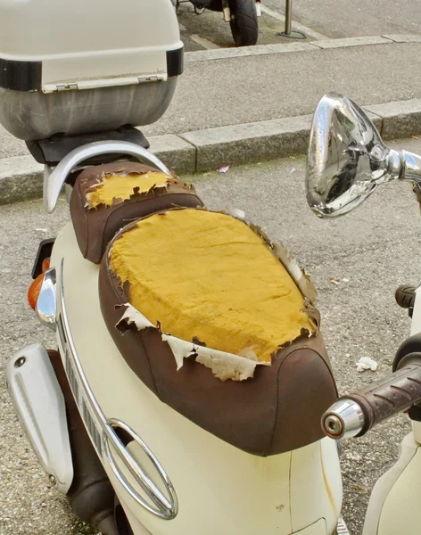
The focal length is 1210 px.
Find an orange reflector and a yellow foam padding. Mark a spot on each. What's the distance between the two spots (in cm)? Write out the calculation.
Orange reflector: pixel (37, 285), depth ≈ 227.1 cm
Yellow foam padding: pixel (210, 282), depth ≈ 182.5 cm
Difference in the image plane ≈ 32.6 cm
Depth difference = 227.1 − 182.5 = 44.6 cm
Straight-line distance = √(difference in the image plane² + depth difference²) = √(32.6² + 44.6²) = 55.2 cm
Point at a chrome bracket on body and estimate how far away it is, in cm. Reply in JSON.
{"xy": [110, 427], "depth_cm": 186.9}
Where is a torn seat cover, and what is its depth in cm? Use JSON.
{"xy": [219, 326], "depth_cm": 172.4}
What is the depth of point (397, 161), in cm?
159.7
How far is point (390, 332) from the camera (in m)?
3.034
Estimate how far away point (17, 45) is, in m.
2.184
